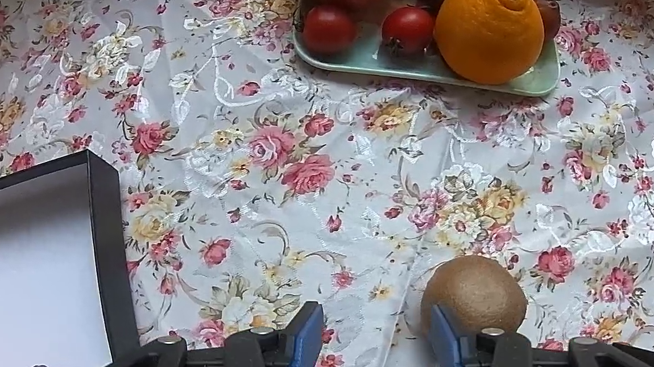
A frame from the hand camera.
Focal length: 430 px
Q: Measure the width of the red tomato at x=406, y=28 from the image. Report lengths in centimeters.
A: Approximately 3.2 cm.
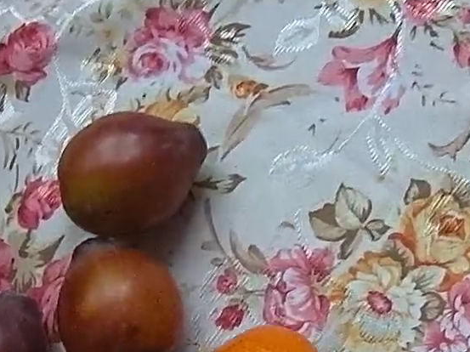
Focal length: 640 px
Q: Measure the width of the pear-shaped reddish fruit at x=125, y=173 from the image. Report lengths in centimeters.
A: Approximately 3.7 cm.
